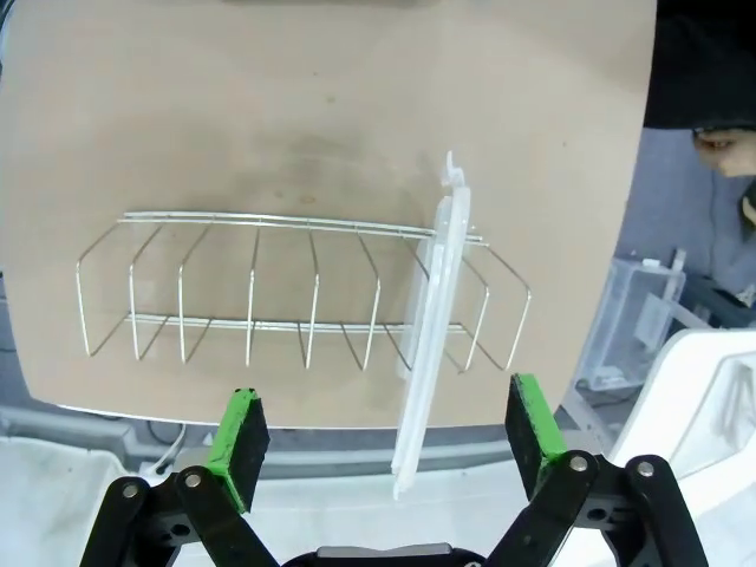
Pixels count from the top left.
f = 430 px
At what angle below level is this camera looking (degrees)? 65°
